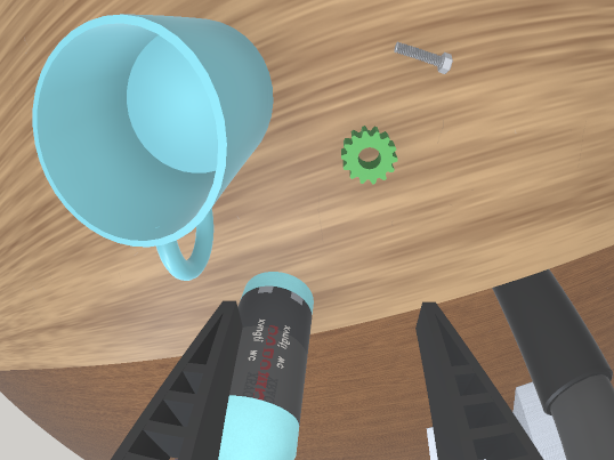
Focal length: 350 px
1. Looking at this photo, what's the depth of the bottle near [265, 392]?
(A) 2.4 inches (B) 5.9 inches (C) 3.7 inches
(B)
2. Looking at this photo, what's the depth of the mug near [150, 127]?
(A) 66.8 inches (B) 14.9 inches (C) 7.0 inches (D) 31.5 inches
(C)
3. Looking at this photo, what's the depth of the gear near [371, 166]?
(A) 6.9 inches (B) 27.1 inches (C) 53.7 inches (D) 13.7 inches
(A)
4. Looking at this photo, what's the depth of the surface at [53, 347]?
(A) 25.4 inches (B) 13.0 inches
(B)
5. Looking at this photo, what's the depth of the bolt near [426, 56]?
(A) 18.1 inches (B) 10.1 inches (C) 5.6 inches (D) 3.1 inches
(C)
